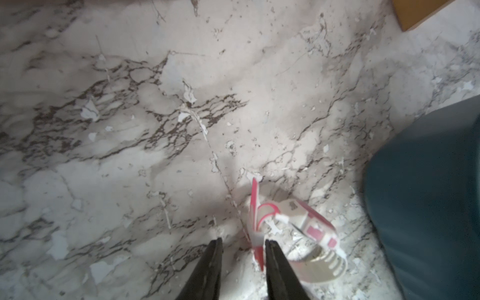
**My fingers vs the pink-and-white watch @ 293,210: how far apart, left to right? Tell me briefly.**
3.3 cm right or so.

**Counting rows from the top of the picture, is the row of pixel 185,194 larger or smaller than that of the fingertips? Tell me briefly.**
The row number is smaller for pixel 185,194.

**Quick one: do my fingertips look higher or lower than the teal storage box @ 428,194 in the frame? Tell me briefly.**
The fingertips are lower in the frame.

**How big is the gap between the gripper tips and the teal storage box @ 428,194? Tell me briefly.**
I'd put it at 11.0 cm.

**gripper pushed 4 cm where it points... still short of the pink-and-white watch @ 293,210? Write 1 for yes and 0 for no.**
0

